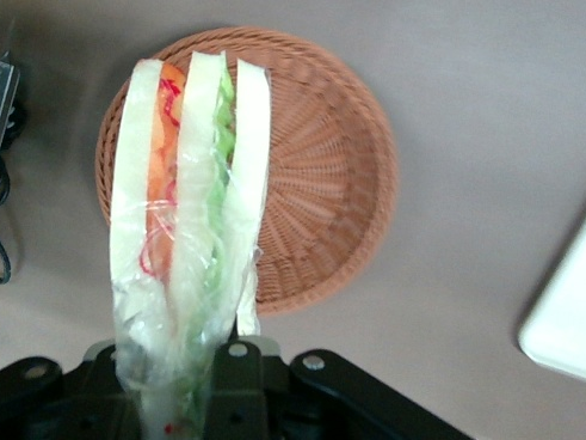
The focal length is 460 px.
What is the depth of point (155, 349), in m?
0.113
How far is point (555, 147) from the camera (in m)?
0.467
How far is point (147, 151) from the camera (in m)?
0.141
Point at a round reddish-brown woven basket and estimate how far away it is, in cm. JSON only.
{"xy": [333, 179], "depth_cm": 48.0}
